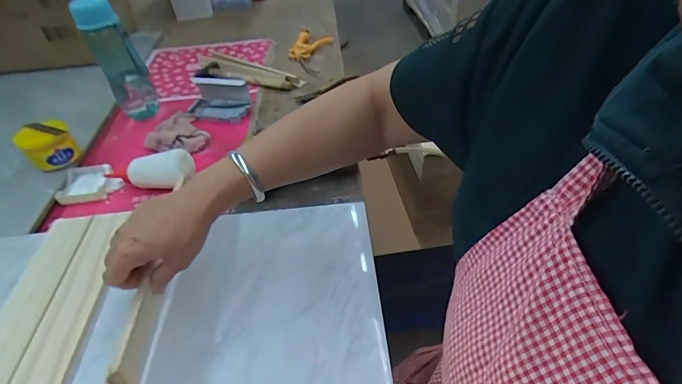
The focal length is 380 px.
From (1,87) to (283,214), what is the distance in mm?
851

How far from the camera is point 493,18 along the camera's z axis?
241mm

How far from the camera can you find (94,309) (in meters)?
0.445

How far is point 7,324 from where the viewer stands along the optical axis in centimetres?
46.3

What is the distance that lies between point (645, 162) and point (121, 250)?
412 mm

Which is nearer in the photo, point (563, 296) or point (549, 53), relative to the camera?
point (563, 296)

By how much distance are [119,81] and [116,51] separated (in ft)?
0.383

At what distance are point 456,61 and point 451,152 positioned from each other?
0.073m

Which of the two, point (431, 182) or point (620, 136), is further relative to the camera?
point (431, 182)

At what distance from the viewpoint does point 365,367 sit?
402 millimetres

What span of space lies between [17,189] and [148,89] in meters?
0.329

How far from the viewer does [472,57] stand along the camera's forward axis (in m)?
0.256

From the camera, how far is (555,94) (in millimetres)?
202

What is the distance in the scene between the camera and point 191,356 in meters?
0.414

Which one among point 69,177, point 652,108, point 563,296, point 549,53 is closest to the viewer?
point 652,108

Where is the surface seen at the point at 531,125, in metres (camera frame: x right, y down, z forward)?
(0.107, -0.037, 0.214)

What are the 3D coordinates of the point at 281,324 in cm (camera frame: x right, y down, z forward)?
(-7.0, 15.5, 44.7)

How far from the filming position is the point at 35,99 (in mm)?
852

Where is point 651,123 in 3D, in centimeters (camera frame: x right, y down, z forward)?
(11.6, -2.6, 14.4)

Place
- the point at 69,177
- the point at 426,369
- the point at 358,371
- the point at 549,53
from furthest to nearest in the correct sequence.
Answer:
the point at 69,177
the point at 426,369
the point at 358,371
the point at 549,53

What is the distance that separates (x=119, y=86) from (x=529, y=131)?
0.894m

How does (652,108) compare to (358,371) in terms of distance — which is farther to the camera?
(358,371)

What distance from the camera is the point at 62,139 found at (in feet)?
2.165
